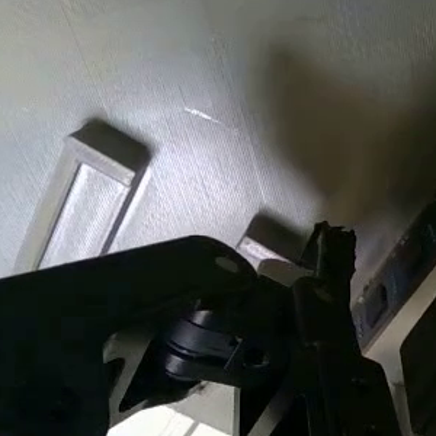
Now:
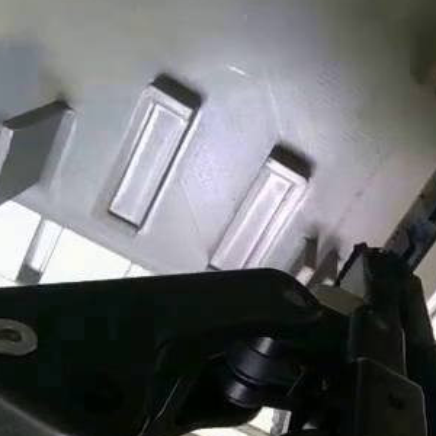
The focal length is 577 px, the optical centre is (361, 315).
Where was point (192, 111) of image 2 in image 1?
[135, 173]
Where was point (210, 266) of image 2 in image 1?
hidden
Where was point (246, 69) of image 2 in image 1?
[213, 111]
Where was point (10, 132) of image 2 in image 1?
out of view
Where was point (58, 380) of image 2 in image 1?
on the gripper
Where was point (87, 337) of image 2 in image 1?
on the gripper
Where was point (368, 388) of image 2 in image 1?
on the gripper
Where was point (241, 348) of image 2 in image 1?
on the gripper
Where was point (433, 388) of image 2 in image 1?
on the gripper
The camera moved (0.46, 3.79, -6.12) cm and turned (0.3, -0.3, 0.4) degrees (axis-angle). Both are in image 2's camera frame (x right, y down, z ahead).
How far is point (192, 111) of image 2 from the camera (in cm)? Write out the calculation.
In image 1: (135, 173)
Lens distortion: small
Corrected for the turn = (135, 173) rotated by (-0.3, 0.3, -0.4) degrees = (138, 178)
Parallax in y = 178 - 111 = 67 px
Pixels from centre = 178 - 315 = -137 px
Depth = (focal length · move down - pixels from centre · move ahead) / parallax = (577 · 3.79 - (-137) · (-6.12)) / 67 = (2186.83 - 838.44) / 67 = 1348.39 / 67 = 20.1 cm
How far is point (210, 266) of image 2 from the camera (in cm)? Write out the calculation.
In image 1: hidden, so can't triangulate
Depth ≈ 23.4 cm
